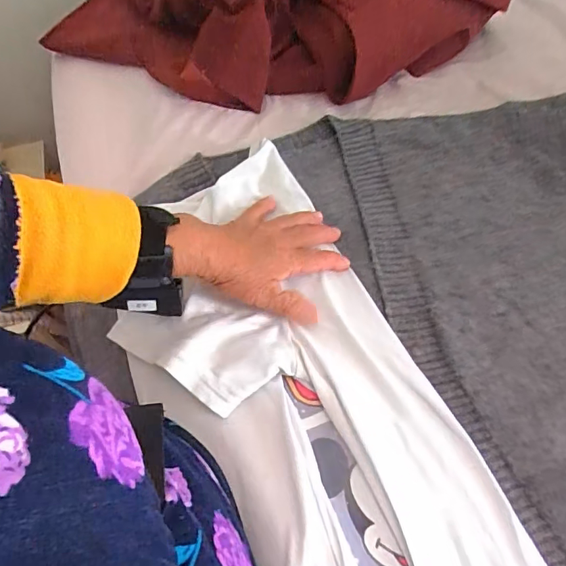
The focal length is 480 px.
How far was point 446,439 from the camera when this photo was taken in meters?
0.378

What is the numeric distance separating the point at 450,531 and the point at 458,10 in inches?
20.93

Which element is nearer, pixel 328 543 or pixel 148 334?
pixel 328 543

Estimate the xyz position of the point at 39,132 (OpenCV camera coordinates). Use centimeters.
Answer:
(-45.8, -28.3, 87.0)

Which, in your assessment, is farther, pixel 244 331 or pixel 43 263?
pixel 244 331

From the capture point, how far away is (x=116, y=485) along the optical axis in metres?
0.195

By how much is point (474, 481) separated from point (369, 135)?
360 mm

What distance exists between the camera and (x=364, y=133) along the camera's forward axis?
1.778 ft

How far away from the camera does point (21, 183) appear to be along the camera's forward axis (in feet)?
1.013

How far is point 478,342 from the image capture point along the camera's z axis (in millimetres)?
424

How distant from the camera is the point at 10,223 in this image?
0.964 ft

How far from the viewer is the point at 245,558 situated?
295 mm

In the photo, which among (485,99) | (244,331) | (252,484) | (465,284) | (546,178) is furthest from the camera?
(485,99)

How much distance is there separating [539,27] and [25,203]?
0.655 metres

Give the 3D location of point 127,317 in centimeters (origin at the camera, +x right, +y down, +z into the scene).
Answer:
(-14.4, 3.2, 43.1)

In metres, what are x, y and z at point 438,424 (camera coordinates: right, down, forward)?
(0.121, 0.111, 0.384)

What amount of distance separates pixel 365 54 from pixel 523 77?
20.8 cm

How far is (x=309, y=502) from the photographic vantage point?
0.345 meters

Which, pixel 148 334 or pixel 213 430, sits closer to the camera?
pixel 213 430

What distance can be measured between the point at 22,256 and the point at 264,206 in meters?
0.243

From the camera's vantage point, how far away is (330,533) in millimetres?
336

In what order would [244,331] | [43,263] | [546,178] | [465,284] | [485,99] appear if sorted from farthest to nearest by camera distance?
[485,99]
[546,178]
[465,284]
[244,331]
[43,263]

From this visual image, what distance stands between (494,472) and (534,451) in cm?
3.4
